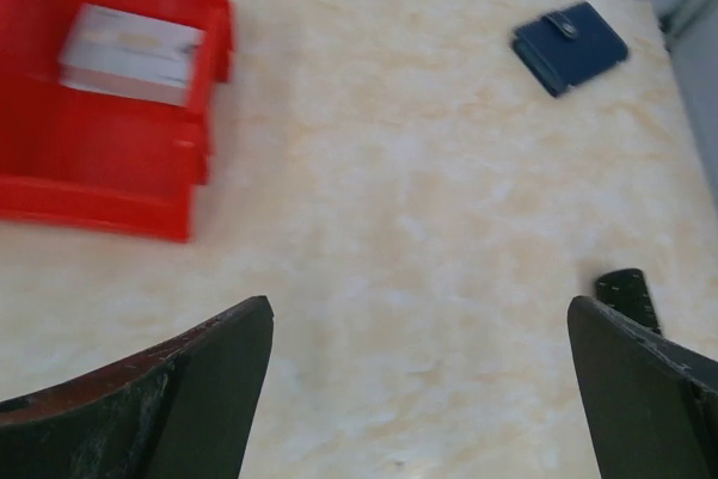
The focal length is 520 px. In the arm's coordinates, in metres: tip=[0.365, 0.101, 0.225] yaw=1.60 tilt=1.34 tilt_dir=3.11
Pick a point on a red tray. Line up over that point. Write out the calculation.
Red tray: pixel (57, 154)
Going straight down, the gripper lands at: (343, 407)
Gap right in the picture ≈ -0.200 m
Gap up in the picture ≈ 0.147 m
Picture right, in the arm's axes = (cos(yaw), sin(yaw)) = (cos(1.60), sin(1.60)) = (-0.029, 1.000)
Picture up, in the arm's axes = (-sin(yaw), cos(yaw)) = (-1.000, -0.029)
Move = gap right × picture right + gap up × picture up = -0.200 × (-0.029, 1.000) + 0.147 × (-1.000, -0.029) = (-0.141, -0.204) m
Target = tip + move = (0.365, 0.101) + (-0.141, -0.204) = (0.224, -0.103) m
Distance to move = √((-0.141)² + (-0.204)²) = 0.248 m
Lined up before the move (within 0.02 m)? 0.248 ≥ 0.02, so no
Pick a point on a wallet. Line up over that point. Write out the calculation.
Wallet: pixel (568, 45)
Going straight down, the gripper lands at: (343, 407)
Gap right in the picture ≈ 0.183 m
Gap up in the picture ≈ 0.332 m
Picture right, in the arm's axes = (cos(yaw), sin(yaw)) = (cos(1.60), sin(1.60)) = (-0.029, 1.000)
Picture up, in the arm's axes = (-sin(yaw), cos(yaw)) = (-1.000, -0.029)
Move = gap right × picture right + gap up × picture up = 0.183 × (-0.029, 1.000) + 0.332 × (-1.000, -0.029) = (-0.337, 0.173) m
Target = tip + move = (0.365, 0.101) + (-0.337, 0.173) = (0.028, 0.274) m
Distance to move = √((-0.337)² + 0.173²) = 0.379 m
Lined up before the move (within 0.02 m)? 0.379 ≥ 0.02, so no
